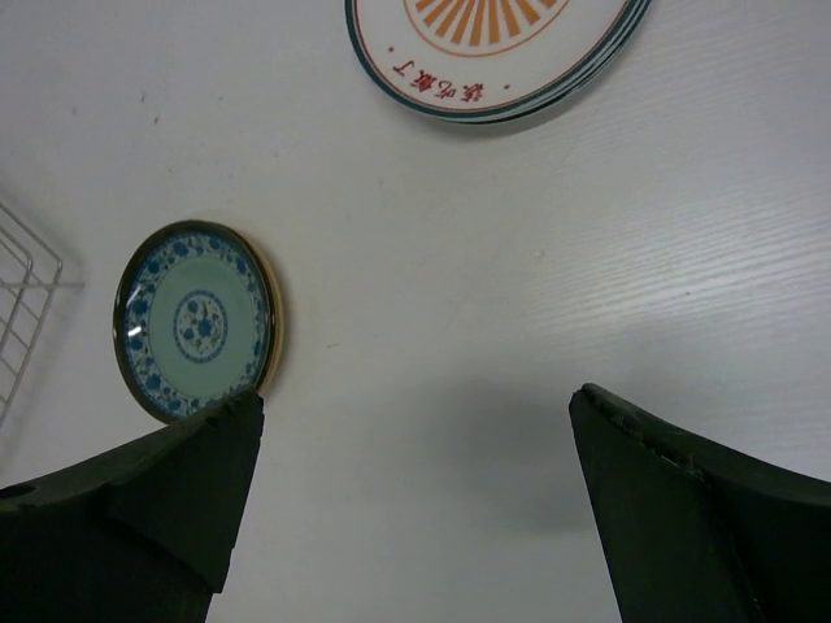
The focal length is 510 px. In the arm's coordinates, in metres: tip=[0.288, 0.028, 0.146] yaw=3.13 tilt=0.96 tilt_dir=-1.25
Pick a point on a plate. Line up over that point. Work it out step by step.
Plate: pixel (198, 317)
Where the gripper would land: (534, 366)
Offset right in the image ≈ -0.242 m
Offset up in the image ≈ 0.033 m
Image right, in the arm's axes = (cos(yaw), sin(yaw)) = (cos(3.13), sin(3.13)) = (-1.000, 0.012)
Image up, in the arm's axes = (-sin(yaw), cos(yaw)) = (-0.012, -1.000)
Move = offset right × image right + offset up × image up = -0.242 × (-1.000, 0.012) + 0.033 × (-0.012, -1.000) = (0.242, -0.036) m
Target = tip + move = (0.288, 0.028) + (0.242, -0.036) = (0.530, -0.008) m
Length of the move = √(0.242² + (-0.036)²) = 0.245 m
Already lined up (within 0.02 m)? 0.245 ≥ 0.02, so no
